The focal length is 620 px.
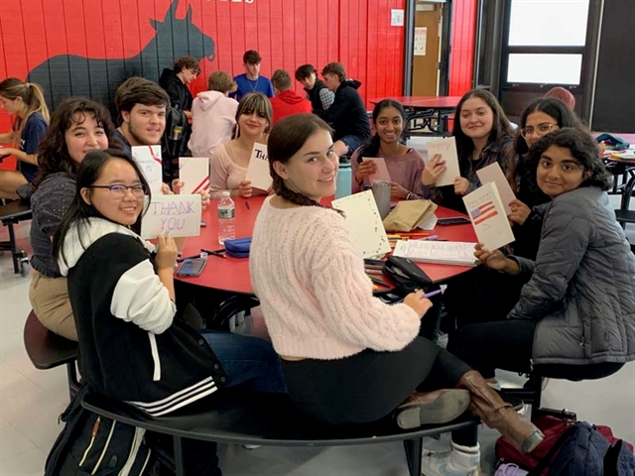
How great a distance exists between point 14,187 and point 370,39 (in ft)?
20.2

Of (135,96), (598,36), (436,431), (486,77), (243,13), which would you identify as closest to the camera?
(436,431)

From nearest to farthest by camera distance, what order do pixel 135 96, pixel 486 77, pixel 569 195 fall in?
pixel 569 195, pixel 135 96, pixel 486 77

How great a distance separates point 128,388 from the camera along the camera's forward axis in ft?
5.61

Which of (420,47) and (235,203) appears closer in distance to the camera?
(235,203)

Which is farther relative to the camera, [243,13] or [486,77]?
[486,77]

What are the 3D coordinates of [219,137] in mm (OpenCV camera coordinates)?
(-821, -846, 5199)

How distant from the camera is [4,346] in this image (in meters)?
3.28

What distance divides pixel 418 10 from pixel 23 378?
9.68 m

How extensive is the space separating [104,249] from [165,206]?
1.54 ft

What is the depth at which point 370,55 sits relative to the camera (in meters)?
9.49

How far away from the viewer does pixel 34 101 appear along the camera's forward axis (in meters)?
4.66

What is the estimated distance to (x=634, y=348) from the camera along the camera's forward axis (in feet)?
6.44

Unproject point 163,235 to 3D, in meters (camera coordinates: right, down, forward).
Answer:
(-0.51, -0.01, 2.03)

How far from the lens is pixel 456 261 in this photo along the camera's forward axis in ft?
7.23

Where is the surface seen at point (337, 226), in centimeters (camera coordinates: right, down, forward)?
(5, -3, 156)

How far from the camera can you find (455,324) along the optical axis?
117 inches

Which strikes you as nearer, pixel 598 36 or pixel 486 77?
pixel 598 36

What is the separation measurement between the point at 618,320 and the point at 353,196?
95 centimetres

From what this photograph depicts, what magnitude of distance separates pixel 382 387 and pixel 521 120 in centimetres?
171

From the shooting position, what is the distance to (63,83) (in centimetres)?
627

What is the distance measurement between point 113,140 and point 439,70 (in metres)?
9.36

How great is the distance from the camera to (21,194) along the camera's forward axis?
14.8 ft
